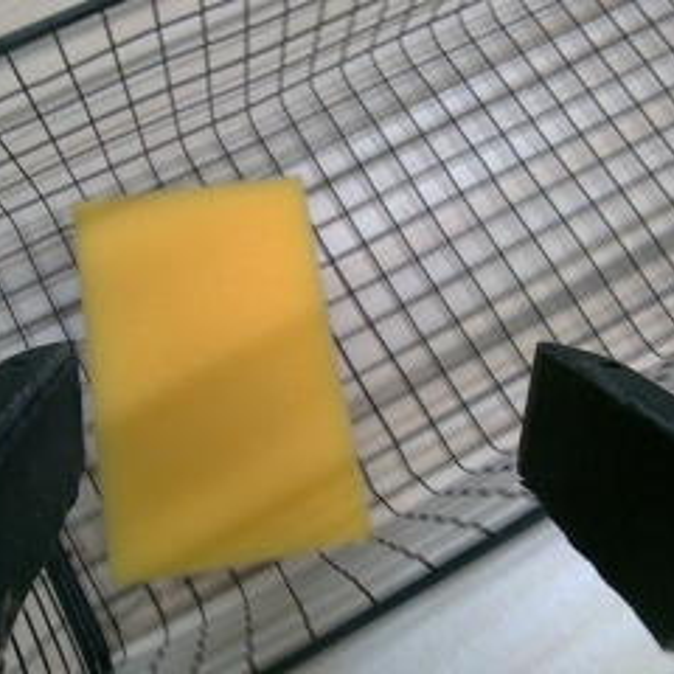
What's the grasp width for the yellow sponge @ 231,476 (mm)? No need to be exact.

66

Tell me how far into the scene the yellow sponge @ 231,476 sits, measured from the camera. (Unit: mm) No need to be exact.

161

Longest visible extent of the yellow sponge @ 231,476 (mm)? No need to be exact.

106

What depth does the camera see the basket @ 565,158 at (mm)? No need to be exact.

219

